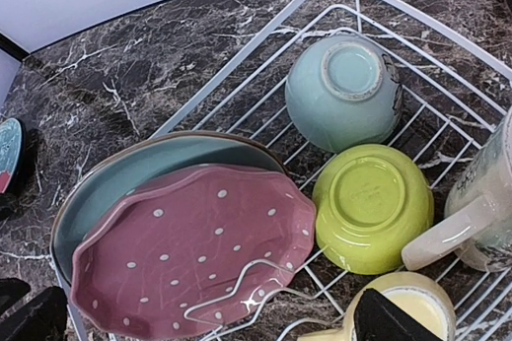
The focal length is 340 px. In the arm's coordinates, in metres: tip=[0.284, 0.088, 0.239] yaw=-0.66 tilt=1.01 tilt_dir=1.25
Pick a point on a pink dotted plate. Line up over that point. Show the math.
Pink dotted plate: at (168, 251)
Going straight down, the gripper lands at: (331, 300)
Gap right in the image ≈ -0.084 m
Gap up in the image ≈ 0.038 m
Image right, in the arm's axes = (cos(yaw), sin(yaw)) = (cos(-0.66), sin(-0.66)) = (0.790, -0.613)
Image up, in the arm's axes = (-sin(yaw), cos(yaw)) = (0.613, 0.790)
Move = gap right · image right + gap up · image up = -0.084 · (0.790, -0.613) + 0.038 · (0.613, 0.790) = (-0.043, 0.082) m
Goal = tip + move = (0.284, 0.088) + (-0.043, 0.082) = (0.241, 0.170) m
Length of the move = √((-0.043)² + 0.082²) = 0.093 m
Already lined up (within 0.02 m)? 0.093 ≥ 0.02, so no
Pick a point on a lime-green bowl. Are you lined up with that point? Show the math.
Lime-green bowl: at (372, 195)
Going straight down, the gripper lands at: (331, 300)
Gap right in the image ≈ 0.050 m
Gap up in the image ≈ 0.073 m
Image right, in the arm's axes = (cos(yaw), sin(yaw)) = (cos(-0.66), sin(-0.66)) = (0.790, -0.613)
Image up, in the arm's axes = (-sin(yaw), cos(yaw)) = (0.613, 0.790)
Move = gap right · image right + gap up · image up = 0.050 · (0.790, -0.613) + 0.073 · (0.613, 0.790) = (0.084, 0.027) m
Goal = tip + move = (0.284, 0.088) + (0.084, 0.027) = (0.368, 0.115) m
Length of the move = √(0.084² + 0.027²) = 0.088 m
Lined up (within 0.02 m)? 0.088 ≥ 0.02, so no
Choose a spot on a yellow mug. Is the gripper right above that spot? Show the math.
Yellow mug: at (411, 291)
Going straight down, the gripper lands at: (331, 300)
Gap right in the image ≈ 0.065 m
Gap up in the image ≈ 0.000 m
Image right, in the arm's axes = (cos(yaw), sin(yaw)) = (cos(-0.66), sin(-0.66)) = (0.790, -0.613)
Image up, in the arm's axes = (-sin(yaw), cos(yaw)) = (0.613, 0.790)
Move = gap right · image right + gap up · image up = 0.065 · (0.790, -0.613) + 0.000 · (0.613, 0.790) = (0.051, -0.040) m
Goal = tip + move = (0.284, 0.088) + (0.051, -0.040) = (0.335, 0.048) m
Length of the move = √(0.051² + (-0.040)²) = 0.065 m
Lined up (within 0.02 m)? 0.065 ≥ 0.02, so no
